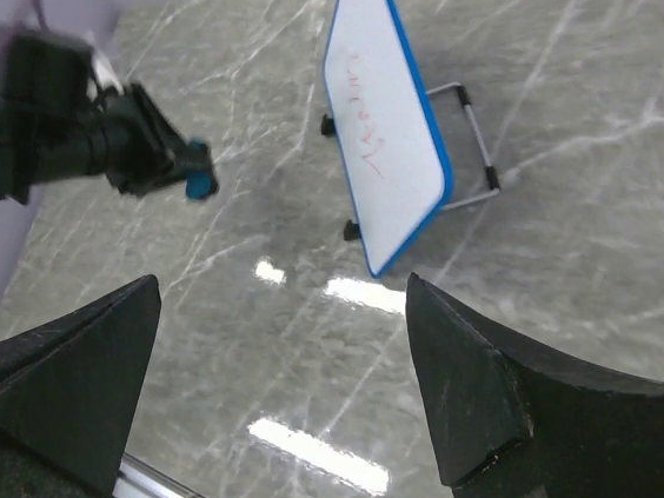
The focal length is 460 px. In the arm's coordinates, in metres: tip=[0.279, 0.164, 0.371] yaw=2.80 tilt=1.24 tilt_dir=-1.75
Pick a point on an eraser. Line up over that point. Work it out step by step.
Eraser: at (198, 185)
Spot straight below the gripper: (446, 356)
Offset right in the image ≈ -0.238 m
Offset up in the image ≈ 0.185 m
Image right, in the arm's axes = (cos(yaw), sin(yaw)) = (cos(2.80), sin(2.80)) = (-0.942, 0.335)
Image up, in the arm's axes = (-sin(yaw), cos(yaw)) = (-0.335, -0.942)
Move = offset right × image right + offset up × image up = -0.238 × (-0.942, 0.335) + 0.185 × (-0.335, -0.942) = (0.162, -0.254) m
Target = tip + move = (0.279, 0.164) + (0.162, -0.254) = (0.441, -0.090) m
Distance to move = √(0.162² + (-0.254)²) = 0.301 m
Lined up before moving (within 0.02 m)? 0.301 ≥ 0.02, so no
